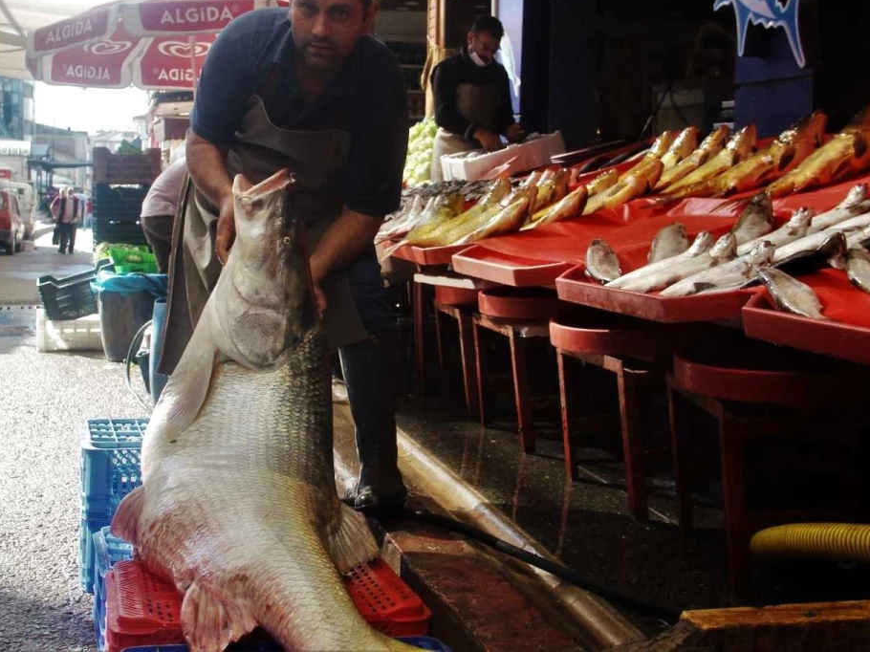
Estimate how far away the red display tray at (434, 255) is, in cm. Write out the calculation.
Endpoints: (391, 256), (467, 247)
Actual size ≈ 39.3 cm
Size in pixels = √((467 - 391)² + (256 - 247)²) = 77 px
Focal length ≈ 1090 px
Depth = focal length · actual size / size in pixels = 1090 · 39.3 / 77 = 556.3 cm
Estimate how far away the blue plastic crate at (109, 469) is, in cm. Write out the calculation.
Endpoints: (120, 417), (108, 521)
Actual size ≈ 36.4 cm
Size in pixels = √((120 - 108)² + (521 - 417)²) = 105 px
Depth = focal length · actual size / size in pixels = 1090 · 36.4 / 105 = 377.9 cm
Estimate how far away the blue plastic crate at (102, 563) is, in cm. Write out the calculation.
Endpoints: (102, 527), (102, 651)
Actual size ≈ 37.1 cm
Size in pixels = 651 - 527 = 124 px
Depth = focal length · actual size / size in pixels = 1090 · 37.1 / 124 = 326.1 cm
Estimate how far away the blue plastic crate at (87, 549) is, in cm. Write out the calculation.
Endpoints: (95, 516), (85, 592)
Actual size ≈ 28.4 cm
Size in pixels = √((95 - 85)² + (592 - 516)²) = 77 px
Depth = focal length · actual size / size in pixels = 1090 · 28.4 / 77 = 402.0 cm
